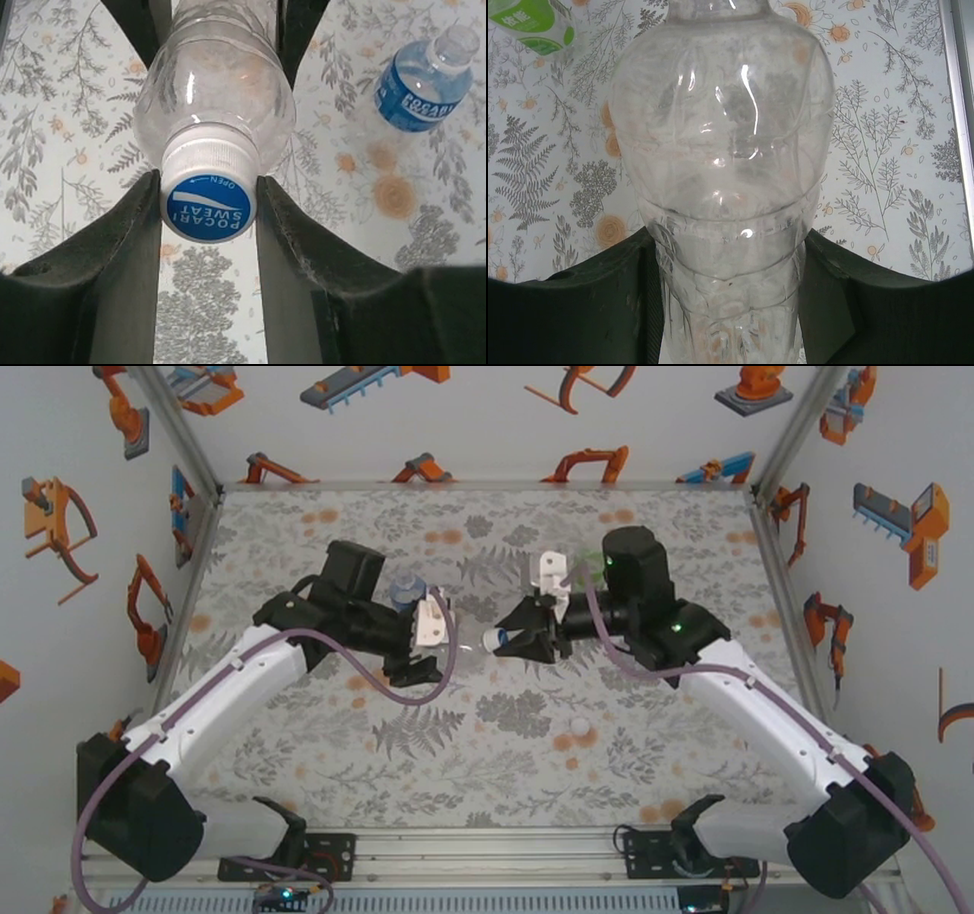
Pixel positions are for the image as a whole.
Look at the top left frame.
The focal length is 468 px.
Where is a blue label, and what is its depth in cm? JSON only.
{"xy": [409, 107], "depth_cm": 35.8}
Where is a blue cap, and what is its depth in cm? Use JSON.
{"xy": [209, 204], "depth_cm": 13.6}
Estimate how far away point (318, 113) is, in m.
0.467
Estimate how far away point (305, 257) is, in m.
0.083
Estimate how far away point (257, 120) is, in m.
0.162
